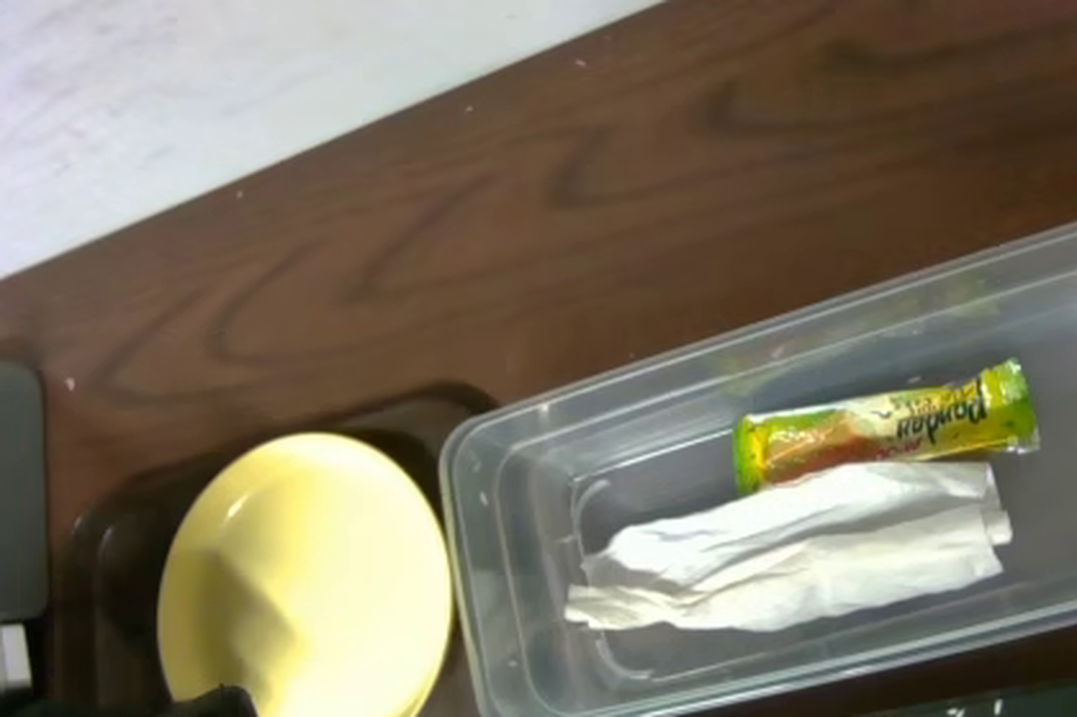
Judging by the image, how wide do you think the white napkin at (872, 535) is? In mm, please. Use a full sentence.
The estimated width of the white napkin at (872, 535) is 62 millimetres.

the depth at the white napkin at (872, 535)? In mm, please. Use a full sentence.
The z-distance from the camera to the white napkin at (872, 535) is 358 millimetres.

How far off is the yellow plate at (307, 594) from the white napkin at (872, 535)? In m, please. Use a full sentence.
The vector from the white napkin at (872, 535) to the yellow plate at (307, 594) has a length of 0.31 metres.

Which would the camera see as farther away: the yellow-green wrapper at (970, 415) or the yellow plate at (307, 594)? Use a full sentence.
Checking the yellow-green wrapper at (970, 415) against the yellow plate at (307, 594), the farther from the camera turns out to be the yellow plate.

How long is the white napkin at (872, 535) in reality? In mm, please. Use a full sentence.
Lengthwise, the white napkin at (872, 535) comes in at around 196 millimetres.

